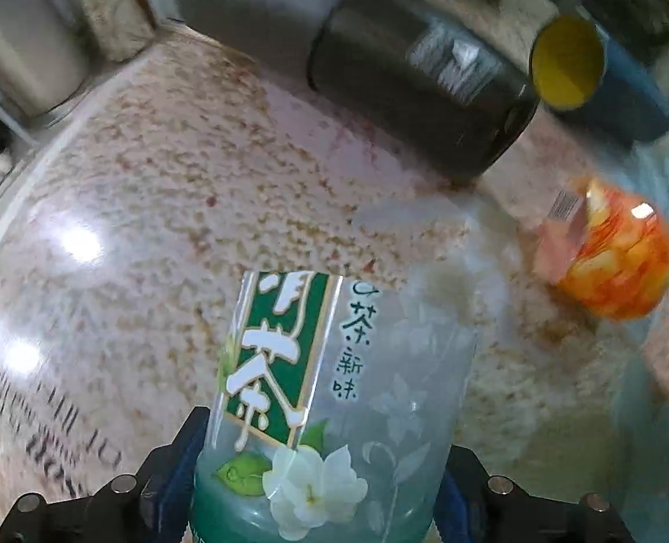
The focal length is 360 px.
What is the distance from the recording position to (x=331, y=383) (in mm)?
65

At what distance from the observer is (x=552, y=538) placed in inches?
1.92

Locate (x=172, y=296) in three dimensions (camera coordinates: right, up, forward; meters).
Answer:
(-0.062, -0.008, 0.127)

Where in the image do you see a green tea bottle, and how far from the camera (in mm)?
[325,447], 61 mm

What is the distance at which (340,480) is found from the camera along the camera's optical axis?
60mm

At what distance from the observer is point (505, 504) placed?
0.195 ft

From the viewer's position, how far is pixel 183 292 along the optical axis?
12.8 cm

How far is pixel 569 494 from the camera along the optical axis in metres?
0.109

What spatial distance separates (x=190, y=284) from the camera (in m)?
0.129

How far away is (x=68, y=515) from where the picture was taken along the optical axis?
0.052 metres
